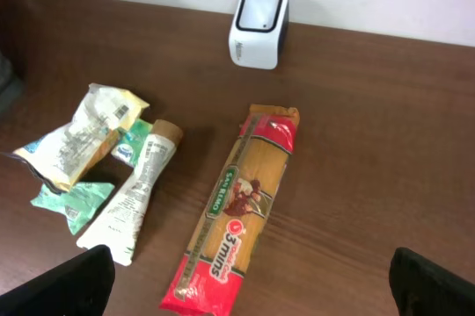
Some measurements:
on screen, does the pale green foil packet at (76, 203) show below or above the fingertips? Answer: Above
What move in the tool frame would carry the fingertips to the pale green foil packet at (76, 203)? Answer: Left: 9.9 inches, then down: 6.2 inches, then forward: 10.5 inches
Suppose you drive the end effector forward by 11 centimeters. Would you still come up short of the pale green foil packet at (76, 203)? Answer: Yes
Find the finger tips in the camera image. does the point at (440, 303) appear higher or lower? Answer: Lower
